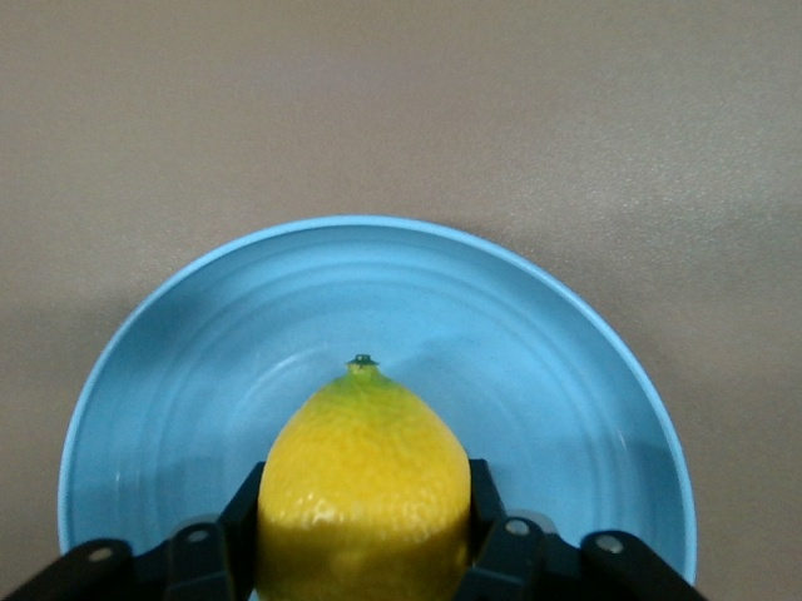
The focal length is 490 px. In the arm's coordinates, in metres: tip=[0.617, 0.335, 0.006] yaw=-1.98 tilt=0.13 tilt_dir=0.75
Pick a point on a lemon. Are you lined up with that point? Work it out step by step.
Lemon: pixel (366, 487)
Spot straight below the gripper: (372, 478)
Offset right in the picture ≈ 0.008 m
Offset up in the picture ≈ 0.020 m
Picture right, in the arm's axes = (cos(yaw), sin(yaw)) = (cos(-1.98), sin(-1.98)) = (-0.398, -0.917)
Picture up, in the arm's axes = (-sin(yaw), cos(yaw)) = (0.917, -0.398)
Move = offset right × picture right + offset up × picture up = 0.008 × (-0.398, -0.917) + 0.020 × (0.917, -0.398) = (0.015, -0.015) m
New position = tip + move = (0.617, 0.335) + (0.015, -0.015) = (0.632, 0.320) m
Length of the move = √(0.015² + (-0.015)²) = 0.021 m
Lined up (within 0.02 m)? 0.021 ≥ 0.02, so no
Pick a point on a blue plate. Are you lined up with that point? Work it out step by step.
Blue plate: pixel (191, 393)
Spot straight below the gripper: (372, 478)
Offset right in the picture ≈ -0.062 m
Offset up in the picture ≈ 0.028 m
Picture right, in the arm's axes = (cos(yaw), sin(yaw)) = (cos(-1.98), sin(-1.98)) = (-0.398, -0.917)
Picture up, in the arm's axes = (-sin(yaw), cos(yaw)) = (0.917, -0.398)
Move = offset right × picture right + offset up × picture up = -0.062 × (-0.398, -0.917) + 0.028 × (0.917, -0.398) = (0.050, 0.046) m
New position = tip + move = (0.617, 0.335) + (0.050, 0.046) = (0.667, 0.381) m
Length of the move = √(0.050² + 0.046²) = 0.068 m
Lined up (within 0.02 m)? 0.068 ≥ 0.02, so no
